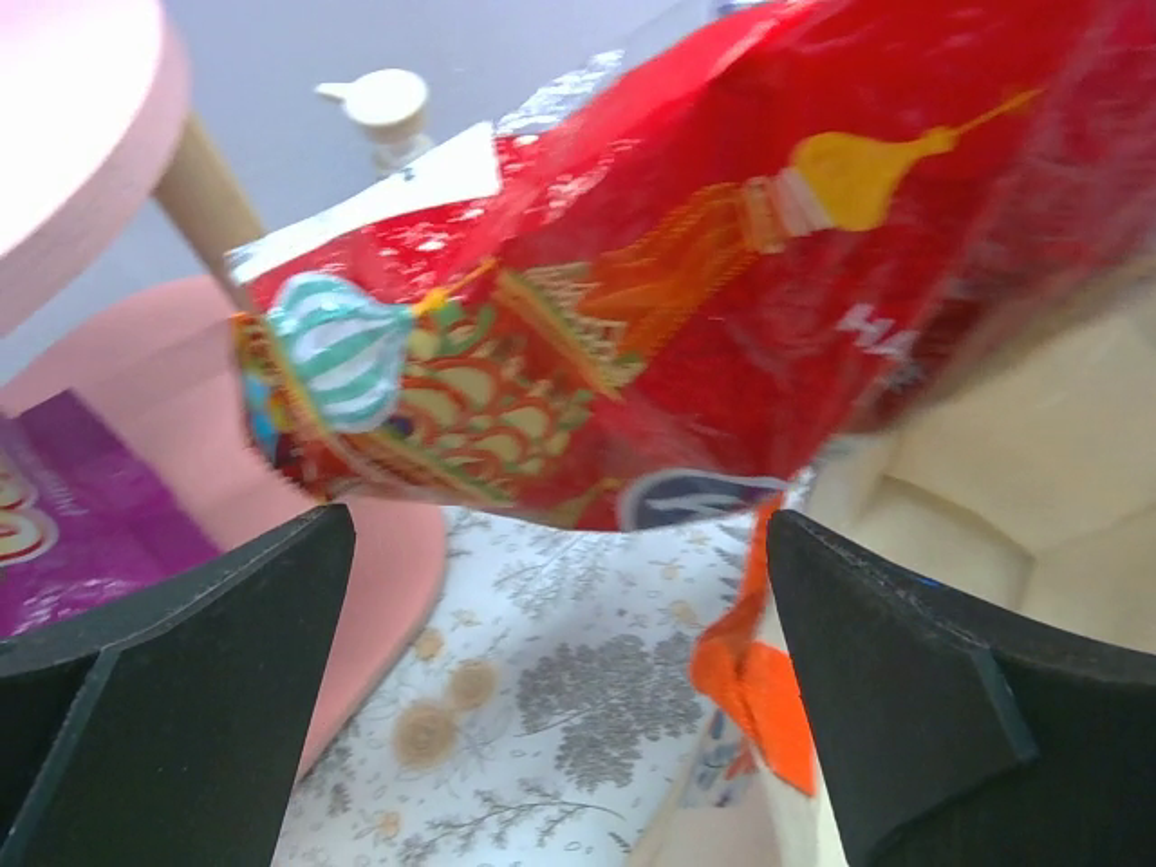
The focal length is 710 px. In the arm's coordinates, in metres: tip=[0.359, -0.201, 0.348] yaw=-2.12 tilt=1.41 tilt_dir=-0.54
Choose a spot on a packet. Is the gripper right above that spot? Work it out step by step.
Packet: at (723, 307)
Spot straight below the gripper: (582, 742)
Error right in the image ≈ 0.028 m
Error up in the image ≈ 0.015 m
Image right, in the arm's axes = (cos(yaw), sin(yaw)) = (cos(-2.12), sin(-2.12)) = (-0.522, -0.853)
Image up, in the arm's axes = (-sin(yaw), cos(yaw)) = (0.853, -0.522)
Move = error right * image right + error up * image up = 0.028 * (-0.522, -0.853) + 0.015 * (0.853, -0.522) = (-0.002, -0.032) m
Target = tip + move = (0.359, -0.201) + (-0.002, -0.032) = (0.357, -0.233) m
Distance to move = sqrt((-0.002)^2 + (-0.032)^2) = 0.032 m
Lined up (within 0.02 m)? 0.032 >= 0.02, so no
